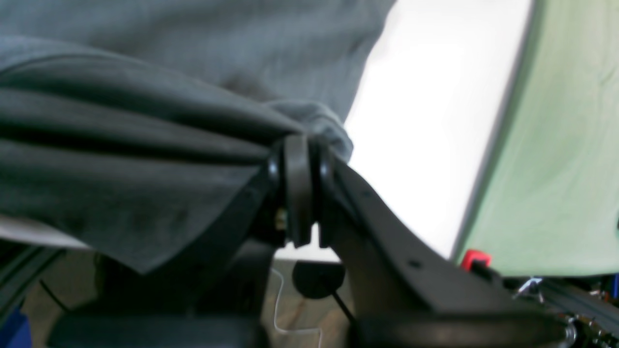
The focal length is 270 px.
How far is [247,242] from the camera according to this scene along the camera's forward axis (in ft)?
0.23

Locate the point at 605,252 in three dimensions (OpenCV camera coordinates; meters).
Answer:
(0.386, 0.102, 0.339)

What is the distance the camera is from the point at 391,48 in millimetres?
191

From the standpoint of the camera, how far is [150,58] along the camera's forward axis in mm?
130

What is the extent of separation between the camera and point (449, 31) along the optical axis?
20.4cm

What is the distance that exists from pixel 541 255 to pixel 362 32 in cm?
31.5

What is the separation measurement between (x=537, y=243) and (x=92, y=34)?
0.41m

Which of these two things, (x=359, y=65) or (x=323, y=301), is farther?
(x=323, y=301)

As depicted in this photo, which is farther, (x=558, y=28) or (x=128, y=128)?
(x=558, y=28)

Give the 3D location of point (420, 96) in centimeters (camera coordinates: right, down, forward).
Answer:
(8.5, -6.1, 20.6)

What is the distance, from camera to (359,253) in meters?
0.08

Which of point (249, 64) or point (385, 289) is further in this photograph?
point (249, 64)

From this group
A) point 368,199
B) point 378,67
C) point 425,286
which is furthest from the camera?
point 378,67

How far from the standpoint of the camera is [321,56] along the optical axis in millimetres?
159

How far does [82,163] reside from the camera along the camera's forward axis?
0.405 feet

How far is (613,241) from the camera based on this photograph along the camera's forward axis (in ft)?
1.12

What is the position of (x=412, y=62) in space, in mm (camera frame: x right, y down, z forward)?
(76, -84, 199)

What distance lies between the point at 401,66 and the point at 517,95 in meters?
0.12

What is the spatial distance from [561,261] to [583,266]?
52 millimetres

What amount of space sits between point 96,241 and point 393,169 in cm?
19.5

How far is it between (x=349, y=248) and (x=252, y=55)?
0.12 metres

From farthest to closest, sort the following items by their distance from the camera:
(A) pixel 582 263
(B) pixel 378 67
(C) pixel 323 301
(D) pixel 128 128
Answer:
(C) pixel 323 301 → (A) pixel 582 263 → (B) pixel 378 67 → (D) pixel 128 128

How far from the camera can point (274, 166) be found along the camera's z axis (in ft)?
0.32
